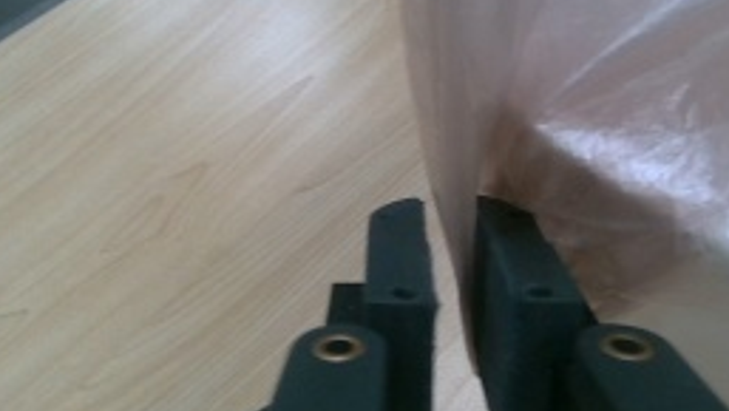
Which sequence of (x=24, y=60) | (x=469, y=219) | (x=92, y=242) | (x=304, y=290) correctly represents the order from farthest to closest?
(x=24, y=60), (x=92, y=242), (x=304, y=290), (x=469, y=219)

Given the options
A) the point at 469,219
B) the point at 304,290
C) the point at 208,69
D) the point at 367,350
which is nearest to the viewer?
the point at 367,350

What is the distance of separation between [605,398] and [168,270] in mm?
232

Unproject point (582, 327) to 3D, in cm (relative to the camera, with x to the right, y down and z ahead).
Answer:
(2.7, 1.5, 7.4)

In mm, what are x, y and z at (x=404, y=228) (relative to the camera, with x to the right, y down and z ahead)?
(6, 4, 96)

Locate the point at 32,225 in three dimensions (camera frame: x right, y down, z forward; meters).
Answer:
(-0.155, 0.009, 0.292)

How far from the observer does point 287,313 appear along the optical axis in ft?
0.80

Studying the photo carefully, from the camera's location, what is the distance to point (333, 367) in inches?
2.59

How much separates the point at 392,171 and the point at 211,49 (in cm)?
14.3

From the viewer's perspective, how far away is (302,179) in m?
0.28

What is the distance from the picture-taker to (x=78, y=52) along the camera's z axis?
1.206ft

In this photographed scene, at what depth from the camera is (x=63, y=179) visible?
0.31 m

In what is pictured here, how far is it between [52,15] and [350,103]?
218 millimetres

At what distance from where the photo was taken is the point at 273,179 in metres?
0.29

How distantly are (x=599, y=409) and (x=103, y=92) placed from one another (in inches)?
13.29

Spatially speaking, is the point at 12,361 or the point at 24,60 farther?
the point at 24,60

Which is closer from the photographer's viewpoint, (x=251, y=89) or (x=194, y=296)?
(x=194, y=296)

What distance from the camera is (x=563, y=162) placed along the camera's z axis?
4.25 inches

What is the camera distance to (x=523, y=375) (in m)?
0.08

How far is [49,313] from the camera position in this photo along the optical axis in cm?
26.1

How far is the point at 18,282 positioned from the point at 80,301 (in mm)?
35

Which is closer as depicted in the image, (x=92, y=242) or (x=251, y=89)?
(x=92, y=242)

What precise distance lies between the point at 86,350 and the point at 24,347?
0.092ft
